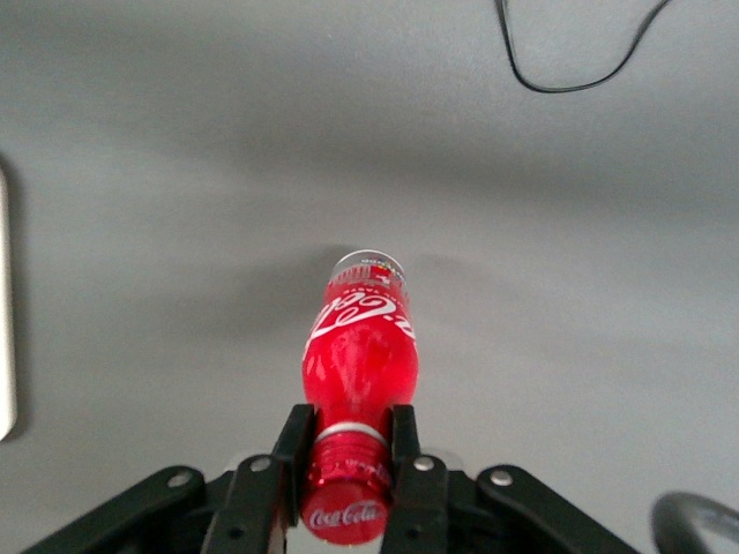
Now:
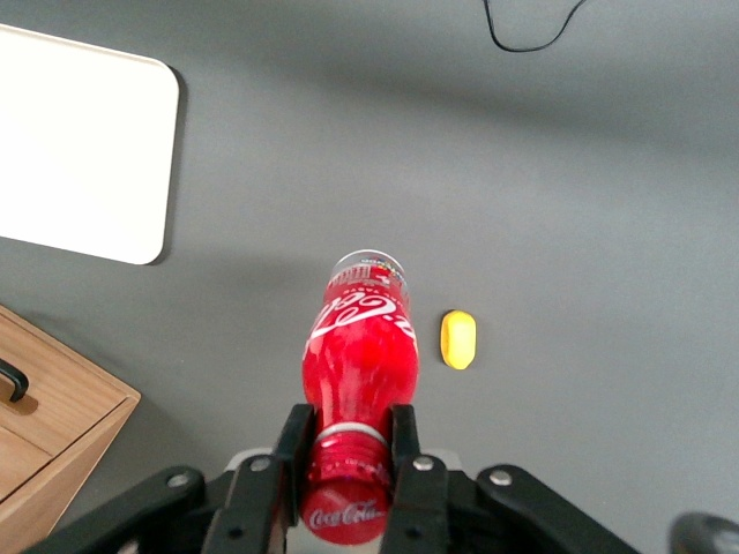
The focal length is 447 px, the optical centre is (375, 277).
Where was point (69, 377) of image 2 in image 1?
out of view
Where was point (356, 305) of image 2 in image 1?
moved
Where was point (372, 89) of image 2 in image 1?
[321, 165]
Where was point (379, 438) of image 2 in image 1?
moved
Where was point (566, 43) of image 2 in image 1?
[635, 74]
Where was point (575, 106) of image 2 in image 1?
[650, 174]
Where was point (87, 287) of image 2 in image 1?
out of view
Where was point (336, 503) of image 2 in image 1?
moved
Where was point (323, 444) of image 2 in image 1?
moved
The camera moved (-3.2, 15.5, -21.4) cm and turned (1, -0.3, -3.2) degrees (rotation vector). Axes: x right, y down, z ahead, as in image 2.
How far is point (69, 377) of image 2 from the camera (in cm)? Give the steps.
Match in image 1: out of view, so can't triangulate
Estimated depth: about 60.2 cm
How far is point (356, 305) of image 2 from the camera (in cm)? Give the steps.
Match in image 1: it moved, so can't triangulate
Estimated depth: about 19.0 cm
